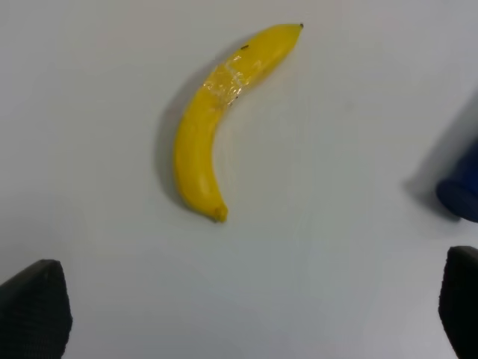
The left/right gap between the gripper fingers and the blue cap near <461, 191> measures seventeen centimetres right.
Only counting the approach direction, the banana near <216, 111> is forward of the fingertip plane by twenty-five centimetres.
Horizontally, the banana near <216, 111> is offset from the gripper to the left.
